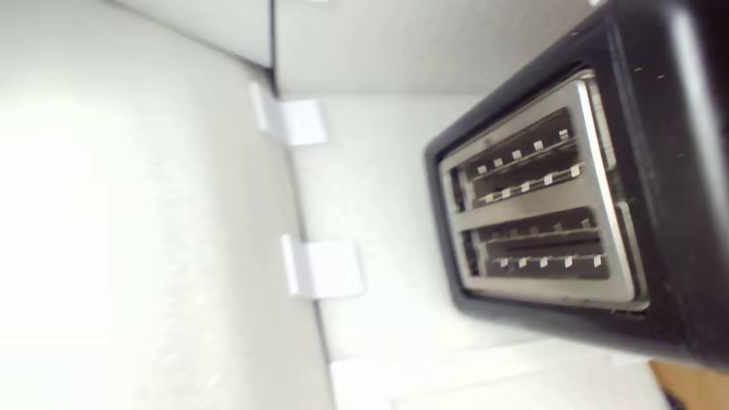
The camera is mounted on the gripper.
Tell me how far into the scene the spot at pixel (613, 370) sits, measured from the camera. Use cm. Answer: 48.1
So how far away from us is the spot at pixel (696, 40) in this picture in cm? Answer: 18.7
If I'm looking through this camera, how far away is the toaster located at (655, 188) in cm? Answer: 21.2
Estimate how far from the lens the spot at pixel (395, 368) is. Use cm. Answer: 44.5
From the camera's viewpoint, is the spot at pixel (404, 357) closer in than the spot at pixel (438, 83)? Answer: yep
quick q: the spot at pixel (107, 129) under 13 cm from the cam? Answer: nope
